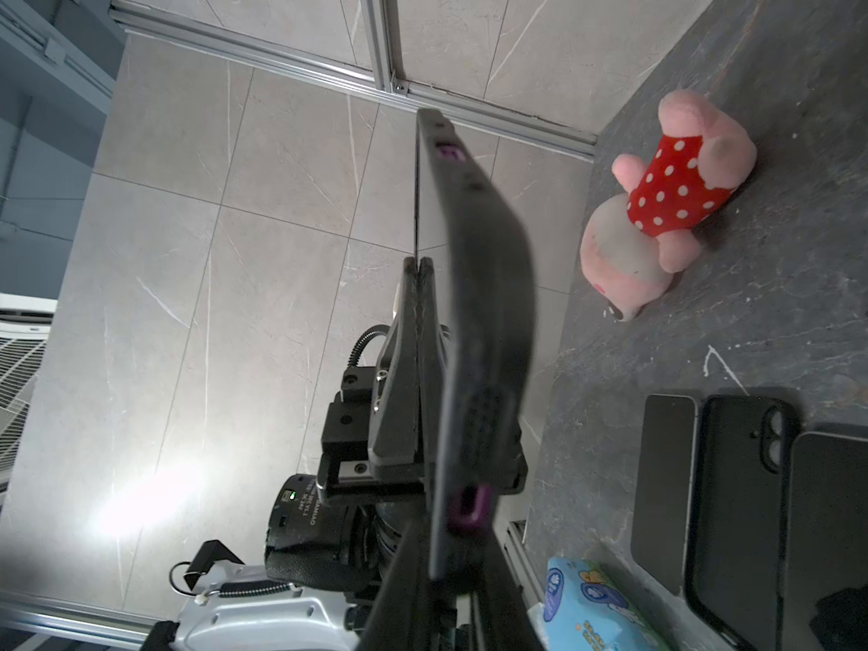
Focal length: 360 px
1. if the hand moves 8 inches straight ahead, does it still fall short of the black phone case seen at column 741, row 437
No.
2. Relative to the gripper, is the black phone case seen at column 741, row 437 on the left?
No.
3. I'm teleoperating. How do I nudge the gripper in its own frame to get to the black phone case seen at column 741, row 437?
Right: 8.1 inches, down: 3.8 inches, forward: 5.5 inches.
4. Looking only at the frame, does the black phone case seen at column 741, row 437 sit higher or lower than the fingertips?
Higher.
